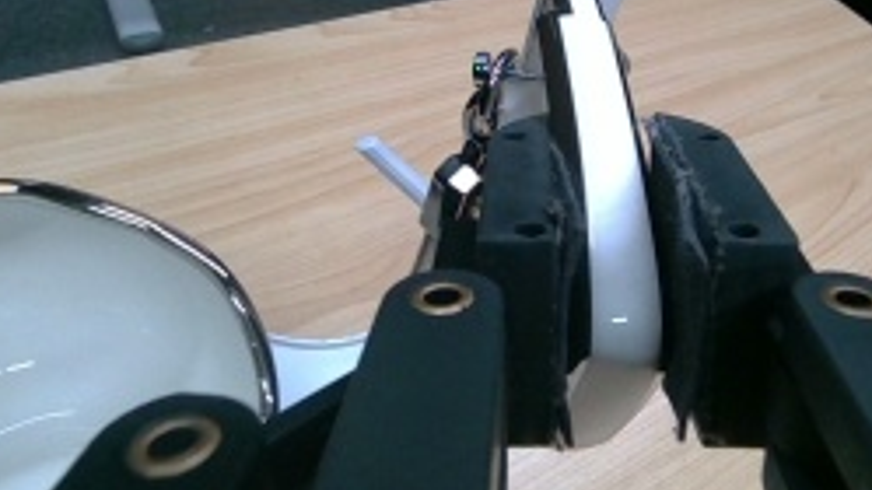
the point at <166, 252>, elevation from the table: 3 inches
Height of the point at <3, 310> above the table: 3 inches
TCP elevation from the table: 8 inches
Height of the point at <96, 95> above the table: 0 inches
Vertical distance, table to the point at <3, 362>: 2 inches
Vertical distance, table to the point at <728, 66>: 0 inches
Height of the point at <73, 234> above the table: 3 inches
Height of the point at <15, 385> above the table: 2 inches
